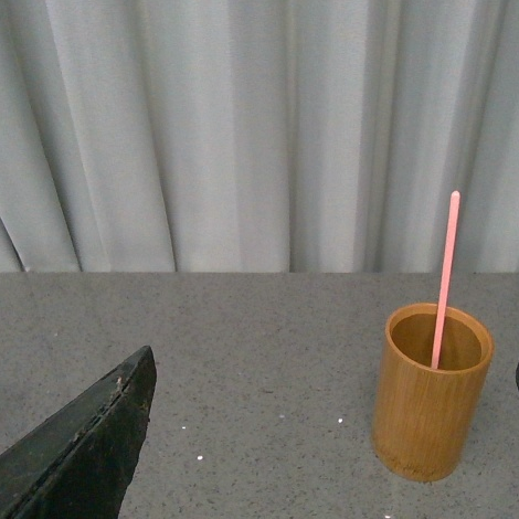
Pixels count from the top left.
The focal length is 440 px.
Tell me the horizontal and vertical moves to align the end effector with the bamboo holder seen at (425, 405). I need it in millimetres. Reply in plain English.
91 mm right and 188 mm down.
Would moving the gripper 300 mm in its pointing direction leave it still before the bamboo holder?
no
